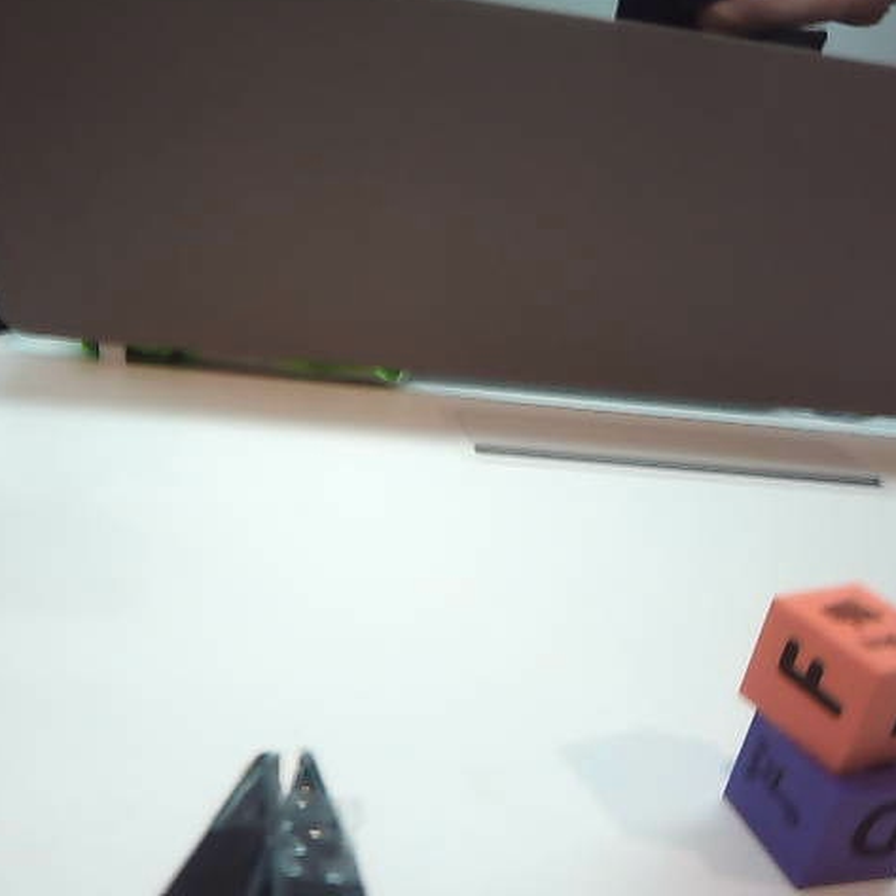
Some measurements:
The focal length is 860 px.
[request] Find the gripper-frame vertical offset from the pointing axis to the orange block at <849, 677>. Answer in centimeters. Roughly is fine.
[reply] down 15
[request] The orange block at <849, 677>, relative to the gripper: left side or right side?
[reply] right
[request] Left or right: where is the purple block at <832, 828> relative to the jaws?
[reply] right
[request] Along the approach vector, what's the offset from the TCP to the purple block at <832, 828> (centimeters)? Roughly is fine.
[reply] 16
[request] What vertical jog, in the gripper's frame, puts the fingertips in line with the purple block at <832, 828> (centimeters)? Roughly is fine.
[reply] down 21
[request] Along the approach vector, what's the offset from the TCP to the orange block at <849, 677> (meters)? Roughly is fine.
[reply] 0.18
